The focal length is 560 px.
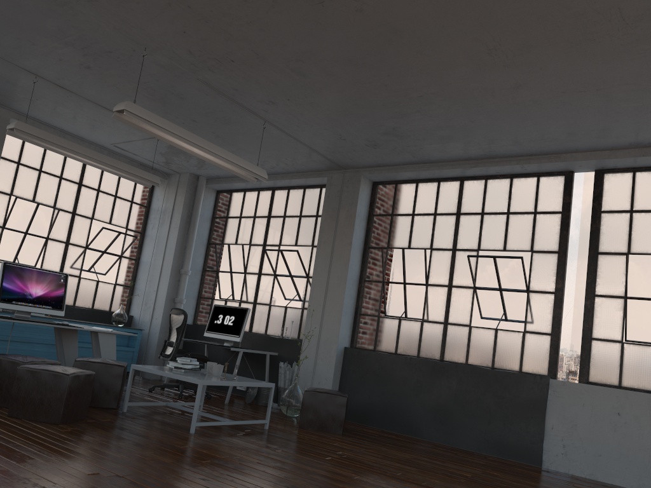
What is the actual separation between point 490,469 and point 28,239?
21.7ft

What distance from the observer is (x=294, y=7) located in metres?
4.09

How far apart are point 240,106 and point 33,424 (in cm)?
362

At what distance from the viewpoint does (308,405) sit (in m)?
5.93

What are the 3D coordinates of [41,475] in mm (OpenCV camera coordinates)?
(-1506, 1143, 2982)

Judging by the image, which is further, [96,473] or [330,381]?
[330,381]

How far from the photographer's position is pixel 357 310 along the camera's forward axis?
7427 mm

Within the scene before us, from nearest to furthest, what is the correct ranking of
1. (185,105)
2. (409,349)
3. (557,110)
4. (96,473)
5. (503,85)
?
(96,473)
(503,85)
(557,110)
(185,105)
(409,349)

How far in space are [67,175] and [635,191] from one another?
291 inches

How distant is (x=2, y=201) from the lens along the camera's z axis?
7.52 m

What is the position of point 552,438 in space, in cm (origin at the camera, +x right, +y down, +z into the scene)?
(229, 180, 568)

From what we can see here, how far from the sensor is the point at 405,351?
695cm

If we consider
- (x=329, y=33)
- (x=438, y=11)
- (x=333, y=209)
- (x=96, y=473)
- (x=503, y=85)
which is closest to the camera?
(x=96, y=473)

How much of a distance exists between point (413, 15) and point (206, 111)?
305 cm

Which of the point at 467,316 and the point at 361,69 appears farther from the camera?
the point at 467,316

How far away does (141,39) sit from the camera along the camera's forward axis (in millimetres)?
4901

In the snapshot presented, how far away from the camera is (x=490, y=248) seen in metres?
6.60

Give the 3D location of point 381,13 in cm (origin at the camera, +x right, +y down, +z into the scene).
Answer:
(40, -175, 401)

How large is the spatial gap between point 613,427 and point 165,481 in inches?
169

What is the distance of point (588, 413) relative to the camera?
554cm

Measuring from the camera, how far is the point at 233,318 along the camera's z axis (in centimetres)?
777

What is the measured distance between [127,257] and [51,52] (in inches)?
165

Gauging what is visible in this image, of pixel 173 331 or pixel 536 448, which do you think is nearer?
pixel 536 448
